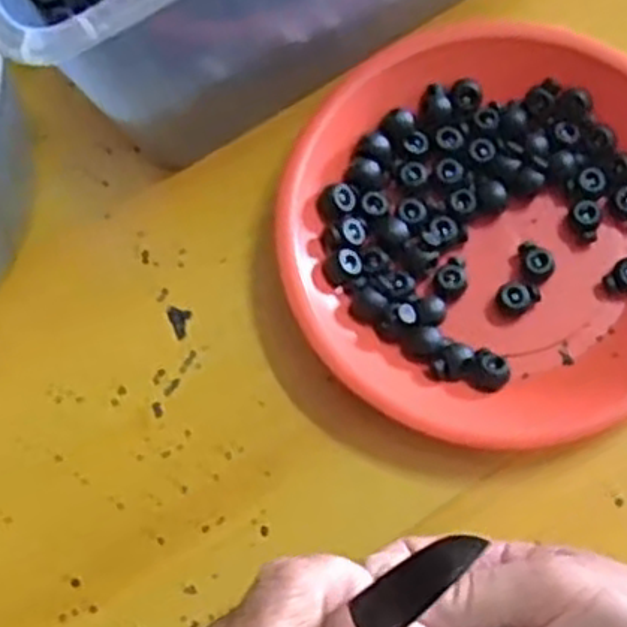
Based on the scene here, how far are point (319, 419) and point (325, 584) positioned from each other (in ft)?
0.468

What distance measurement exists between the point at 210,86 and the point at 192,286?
0.297ft

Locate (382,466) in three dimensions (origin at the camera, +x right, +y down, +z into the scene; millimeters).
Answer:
(31, 67, 407)

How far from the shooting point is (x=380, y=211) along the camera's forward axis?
1.410 feet

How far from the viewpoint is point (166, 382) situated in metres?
0.430

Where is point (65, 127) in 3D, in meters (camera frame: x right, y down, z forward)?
(-0.115, -0.087, 0.468)

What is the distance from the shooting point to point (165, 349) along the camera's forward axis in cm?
43.4

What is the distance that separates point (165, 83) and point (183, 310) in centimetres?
10.0

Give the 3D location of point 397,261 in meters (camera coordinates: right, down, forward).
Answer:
(0.038, -0.023, 0.421)

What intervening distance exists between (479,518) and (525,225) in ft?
0.448

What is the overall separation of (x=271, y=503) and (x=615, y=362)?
162 mm

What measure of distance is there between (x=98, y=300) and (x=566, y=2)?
0.923 feet

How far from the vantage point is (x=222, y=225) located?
449 millimetres

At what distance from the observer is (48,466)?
0.425 meters

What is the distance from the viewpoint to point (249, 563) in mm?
403

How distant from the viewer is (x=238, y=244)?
44.4 centimetres

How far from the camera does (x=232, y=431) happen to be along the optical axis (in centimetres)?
42.0

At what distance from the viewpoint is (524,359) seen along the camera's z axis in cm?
41.3
